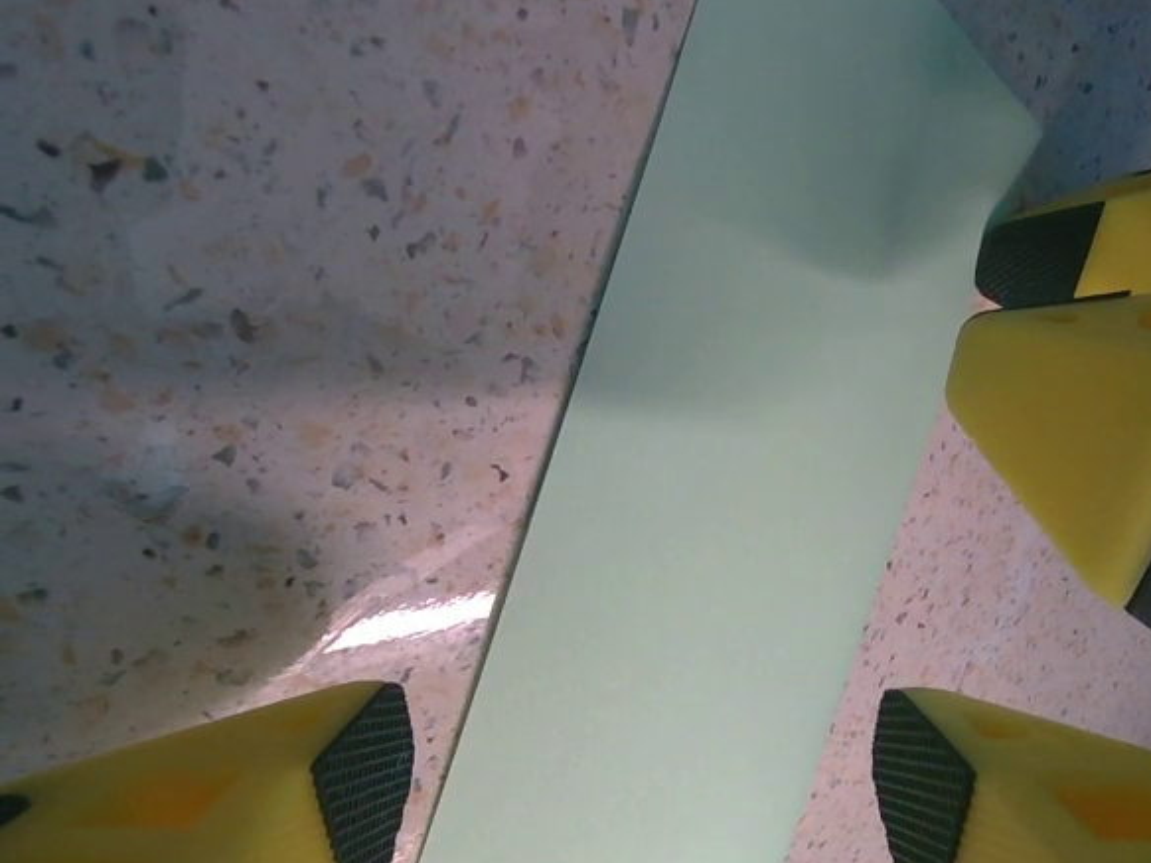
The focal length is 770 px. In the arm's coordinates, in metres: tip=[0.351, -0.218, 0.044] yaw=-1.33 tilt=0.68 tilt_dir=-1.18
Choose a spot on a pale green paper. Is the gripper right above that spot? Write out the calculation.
Pale green paper: at (840, 147)
Where the gripper would land: (508, 598)
Gap right in the image ≈ 0.066 m
Gap up in the image ≈ 0.064 m
Image right, in the arm's axes = (cos(yaw), sin(yaw)) = (cos(-1.33), sin(-1.33)) = (0.238, -0.971)
Image up, in the arm's axes = (-sin(yaw), cos(yaw)) = (0.971, 0.238)
Move = gap right · image right + gap up · image up = 0.066 · (0.238, -0.971) + 0.064 · (0.971, 0.238) = (0.078, -0.049) m
Target = tip + move = (0.351, -0.218) + (0.078, -0.049) = (0.429, -0.267) m
Length of the move = √(0.078² + (-0.049)²) = 0.092 m
Lined up (within 0.02 m)? 0.092 ≥ 0.02, so no
